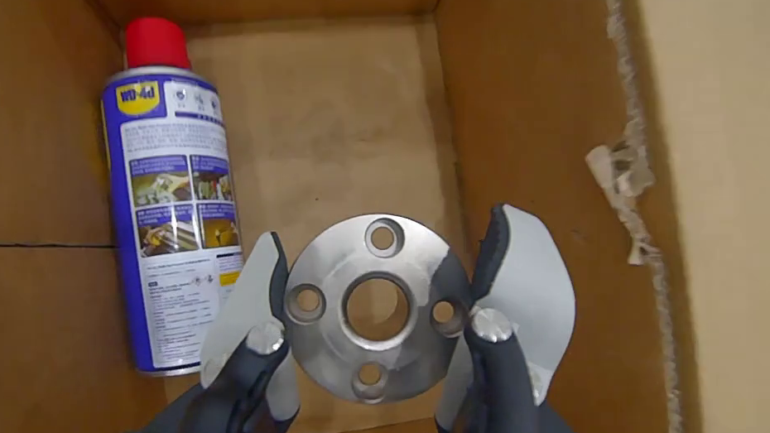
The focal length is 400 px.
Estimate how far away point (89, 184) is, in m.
0.20
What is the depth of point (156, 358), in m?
0.20
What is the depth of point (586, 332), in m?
0.17
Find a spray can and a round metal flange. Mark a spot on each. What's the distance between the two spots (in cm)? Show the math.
Spray can: at (171, 216), depth ≈ 19.6 cm
Round metal flange: at (377, 308), depth ≈ 27.0 cm
Difference in the image plane ≈ 12.0 cm
Depth difference = 27.0 − 19.6 = 7.4 cm
Total distance = √(difference in the image plane² + depth difference²) = √(12.0² + 7.4²) = 14.1 cm
